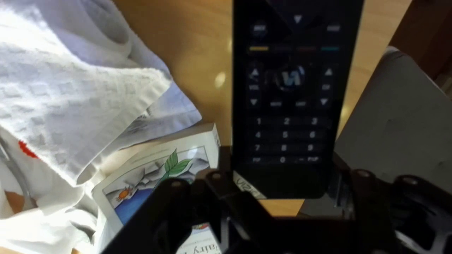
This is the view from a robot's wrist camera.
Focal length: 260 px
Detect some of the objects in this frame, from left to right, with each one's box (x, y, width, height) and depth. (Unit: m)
- white cloth towel: [0, 0, 201, 254], 0.235 m
- white paperback book: [92, 123, 173, 131], 0.269 m

